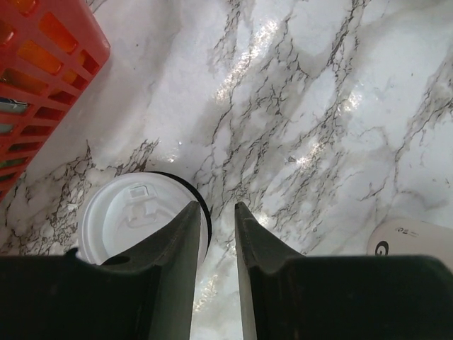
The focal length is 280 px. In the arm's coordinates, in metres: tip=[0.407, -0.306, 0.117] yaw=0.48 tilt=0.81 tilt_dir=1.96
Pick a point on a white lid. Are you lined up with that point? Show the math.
White lid: pixel (136, 205)
Where the gripper would land if lowered straight down: (211, 187)
Gap right in the image ≈ -0.056 m
Gap up in the image ≈ -0.008 m
Image right, in the arm's axes = (cos(yaw), sin(yaw)) = (cos(0.48), sin(0.48)) = (0.887, 0.462)
Image up, in the arm's axes = (-sin(yaw), cos(yaw)) = (-0.462, 0.887)
Move = gap right * image right + gap up * image up = -0.056 * (0.887, 0.462) + (-0.008) * (-0.462, 0.887) = (-0.046, -0.033) m
Target = tip + move = (0.407, -0.306) + (-0.046, -0.033) = (0.361, -0.339) m
Distance to move = sqrt((-0.046)^2 + (-0.033)^2) = 0.057 m
Lined up (within 0.02 m)? 0.057 >= 0.02, so no
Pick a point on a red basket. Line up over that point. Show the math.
Red basket: pixel (55, 47)
Where the gripper would land if lowered straight down: (211, 187)
Gap right in the image ≈ -0.081 m
Gap up in the image ≈ 0.082 m
Image right, in the arm's axes = (cos(yaw), sin(yaw)) = (cos(0.48), sin(0.48)) = (0.887, 0.462)
Image up, in the arm's axes = (-sin(yaw), cos(yaw)) = (-0.462, 0.887)
Move = gap right * image right + gap up * image up = -0.081 * (0.887, 0.462) + 0.082 * (-0.462, 0.887) = (-0.110, 0.035) m
Target = tip + move = (0.407, -0.306) + (-0.110, 0.035) = (0.297, -0.271) m
Distance to move = sqrt((-0.110)^2 + 0.035^2) = 0.115 m
Lined up already (within 0.02 m)? 0.115 >= 0.02, so no
